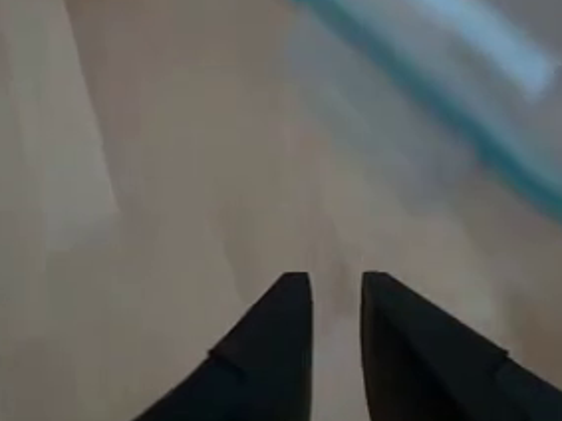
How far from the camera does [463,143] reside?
0.716ft

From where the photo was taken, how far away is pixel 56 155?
29.7 centimetres

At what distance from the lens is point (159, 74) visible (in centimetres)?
27.9

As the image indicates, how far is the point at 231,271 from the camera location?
0.249 meters

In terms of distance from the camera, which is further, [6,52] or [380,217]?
[6,52]

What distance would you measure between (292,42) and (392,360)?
18.9cm

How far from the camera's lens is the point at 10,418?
0.931ft

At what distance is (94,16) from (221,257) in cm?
13.7

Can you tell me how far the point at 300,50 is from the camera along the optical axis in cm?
25.1

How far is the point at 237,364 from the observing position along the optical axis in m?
0.072

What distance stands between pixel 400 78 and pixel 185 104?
9.2cm

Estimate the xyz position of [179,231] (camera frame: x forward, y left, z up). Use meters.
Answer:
(0.261, 0.041, -0.008)

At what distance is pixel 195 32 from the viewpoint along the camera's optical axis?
27.4 cm

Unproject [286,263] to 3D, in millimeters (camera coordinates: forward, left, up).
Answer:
(240, -2, -19)

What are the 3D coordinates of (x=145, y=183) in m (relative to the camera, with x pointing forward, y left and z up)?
(0.273, 0.057, 0.012)

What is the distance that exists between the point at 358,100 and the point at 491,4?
0.184ft

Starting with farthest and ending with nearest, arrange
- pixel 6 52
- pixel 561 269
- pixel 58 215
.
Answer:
pixel 6 52, pixel 58 215, pixel 561 269

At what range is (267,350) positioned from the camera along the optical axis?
75 millimetres

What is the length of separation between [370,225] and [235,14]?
108 millimetres

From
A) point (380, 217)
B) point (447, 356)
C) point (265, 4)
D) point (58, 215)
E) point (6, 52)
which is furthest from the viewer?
point (6, 52)

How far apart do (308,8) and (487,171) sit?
0.096m

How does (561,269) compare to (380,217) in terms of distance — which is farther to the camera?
(380,217)
